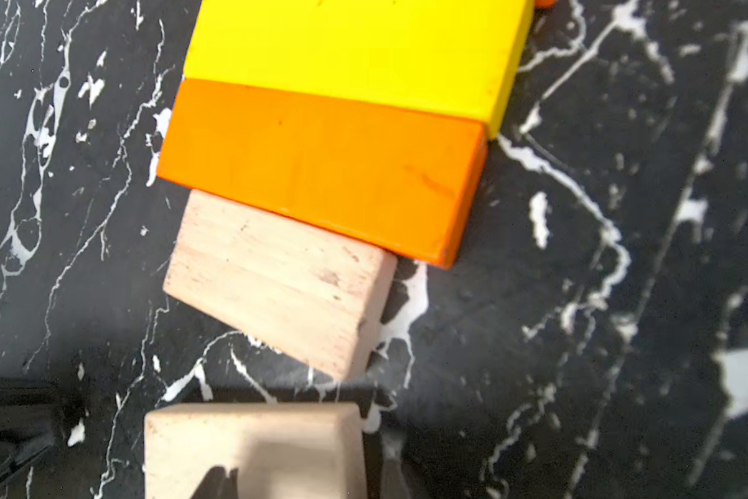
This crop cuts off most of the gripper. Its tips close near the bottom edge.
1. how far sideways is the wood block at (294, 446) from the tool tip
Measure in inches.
0.2 inches left
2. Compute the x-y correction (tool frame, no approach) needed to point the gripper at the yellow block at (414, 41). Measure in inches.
0.8 inches right, 3.3 inches up
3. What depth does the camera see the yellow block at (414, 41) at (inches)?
3.5 inches
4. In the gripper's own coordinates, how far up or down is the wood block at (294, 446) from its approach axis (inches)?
0.5 inches up
